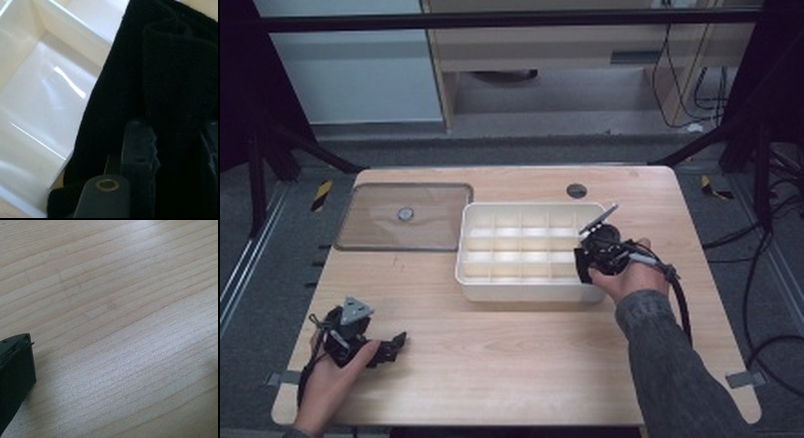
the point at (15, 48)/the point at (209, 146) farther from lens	The point at (15, 48)
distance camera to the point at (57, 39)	173 millimeters
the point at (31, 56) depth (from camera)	172 millimeters
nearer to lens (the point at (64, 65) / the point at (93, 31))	The point at (93, 31)
